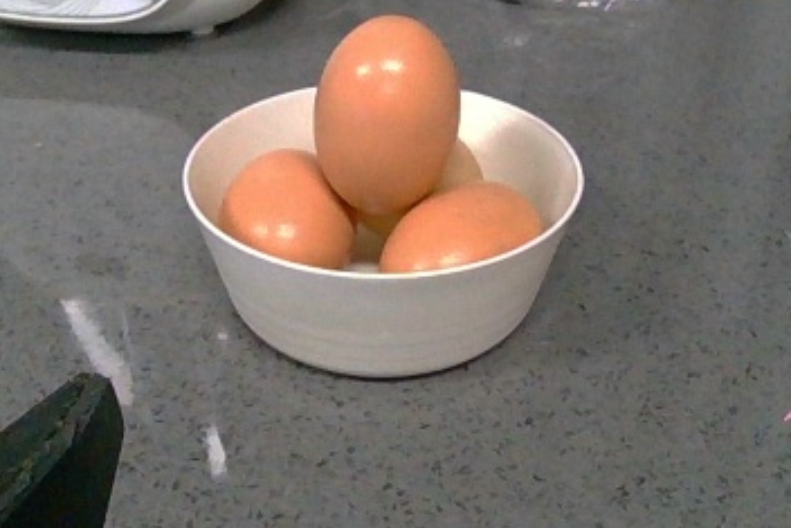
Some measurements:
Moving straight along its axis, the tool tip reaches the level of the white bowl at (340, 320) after 114 mm.
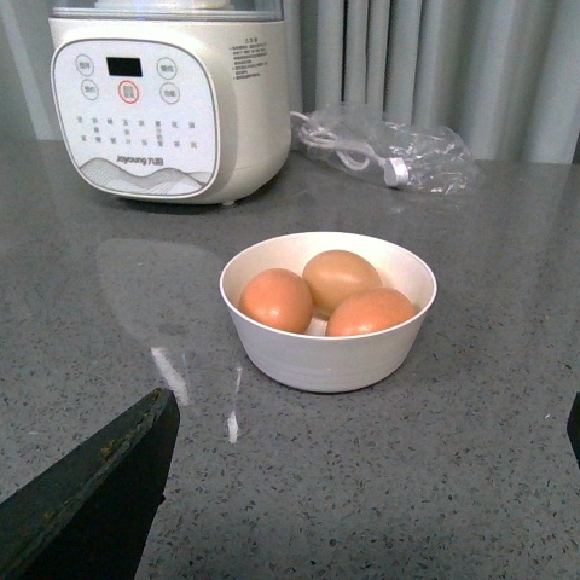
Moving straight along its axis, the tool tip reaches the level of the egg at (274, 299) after 153 mm.
